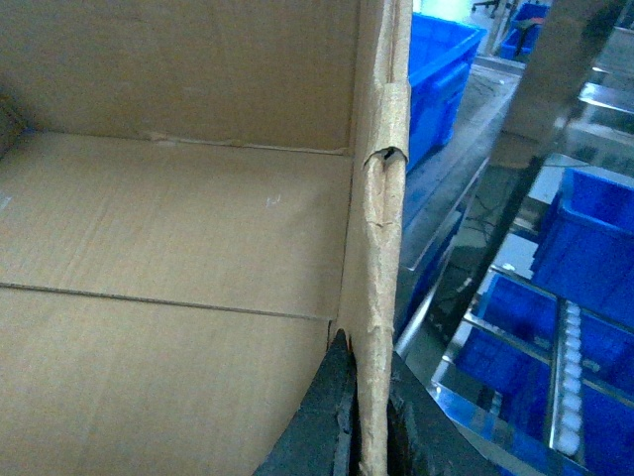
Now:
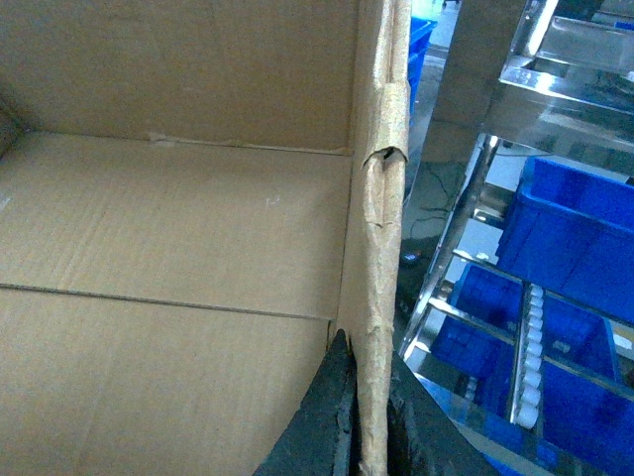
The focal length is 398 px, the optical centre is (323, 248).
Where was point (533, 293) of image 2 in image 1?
[569, 310]
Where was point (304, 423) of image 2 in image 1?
on the gripper
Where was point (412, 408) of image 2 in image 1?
on the gripper
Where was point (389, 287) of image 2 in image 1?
on the gripper
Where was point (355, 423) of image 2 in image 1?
on the gripper
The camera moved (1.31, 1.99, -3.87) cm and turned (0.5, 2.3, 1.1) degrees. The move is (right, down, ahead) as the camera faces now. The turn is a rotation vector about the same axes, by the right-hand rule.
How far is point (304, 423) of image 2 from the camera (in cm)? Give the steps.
In image 1: it moves with the camera, so can't triangulate
Estimated depth ≈ 6.7 cm
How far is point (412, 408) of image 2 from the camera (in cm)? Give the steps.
In image 1: it moves with the camera, so can't triangulate
Estimated depth ≈ 7.0 cm
